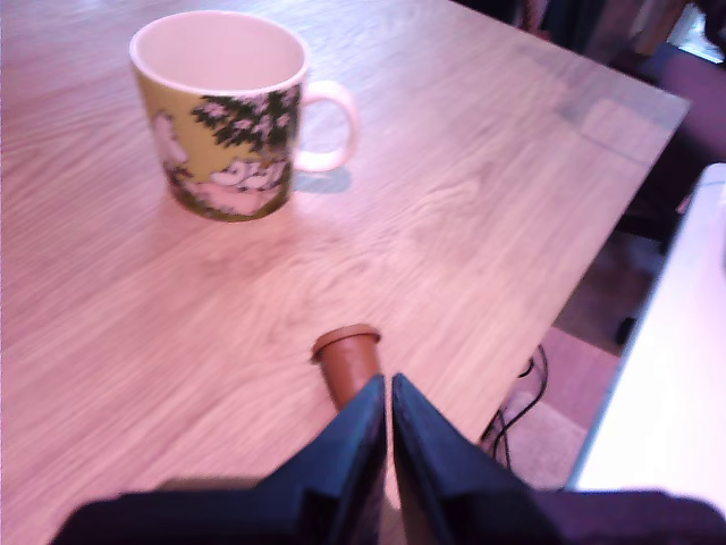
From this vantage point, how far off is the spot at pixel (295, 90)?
Around 24.0 cm
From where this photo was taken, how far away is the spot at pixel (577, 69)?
Around 48.3 cm
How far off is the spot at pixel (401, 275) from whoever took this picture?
Around 27.5 cm
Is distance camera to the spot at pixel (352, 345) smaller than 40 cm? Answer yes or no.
Yes
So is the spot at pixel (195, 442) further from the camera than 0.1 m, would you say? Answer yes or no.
Yes
